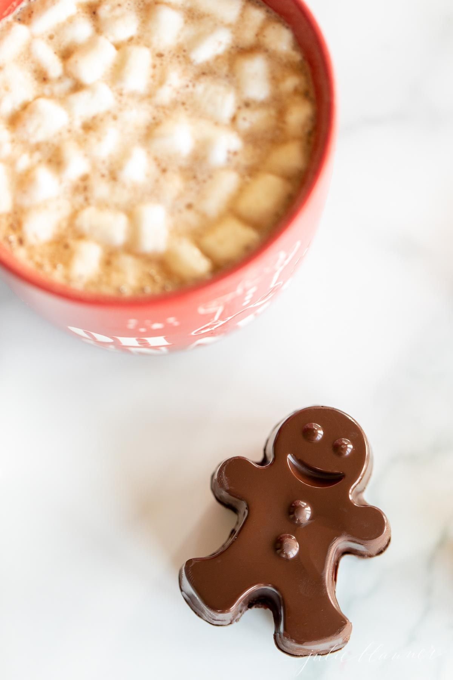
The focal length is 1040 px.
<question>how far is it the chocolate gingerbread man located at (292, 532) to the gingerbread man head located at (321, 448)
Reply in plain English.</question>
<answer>The real-world distance between the chocolate gingerbread man located at (292, 532) and the gingerbread man head located at (321, 448) is approximately 2.3 cm.</answer>
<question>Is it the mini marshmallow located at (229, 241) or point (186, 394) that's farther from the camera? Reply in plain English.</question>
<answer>When the mini marshmallow located at (229, 241) and point (186, 394) are compared by camera distance, the farther is point (186, 394).</answer>
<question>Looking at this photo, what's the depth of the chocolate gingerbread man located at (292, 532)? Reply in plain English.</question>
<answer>The chocolate gingerbread man located at (292, 532) appears at a camera distance of 26.5 cm.</answer>
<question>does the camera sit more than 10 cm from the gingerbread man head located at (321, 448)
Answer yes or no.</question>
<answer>Yes</answer>
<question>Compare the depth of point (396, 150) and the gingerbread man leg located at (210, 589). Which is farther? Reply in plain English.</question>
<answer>Between point (396, 150) and the gingerbread man leg located at (210, 589), the greater distance from the camera belongs to point (396, 150).</answer>
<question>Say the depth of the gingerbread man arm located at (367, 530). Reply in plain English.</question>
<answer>The range from the camera to the gingerbread man arm located at (367, 530) is 26.6 cm.</answer>
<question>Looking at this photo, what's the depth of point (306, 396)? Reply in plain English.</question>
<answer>From the viewpoint of this photo, point (306, 396) is 29.2 cm away.</answer>
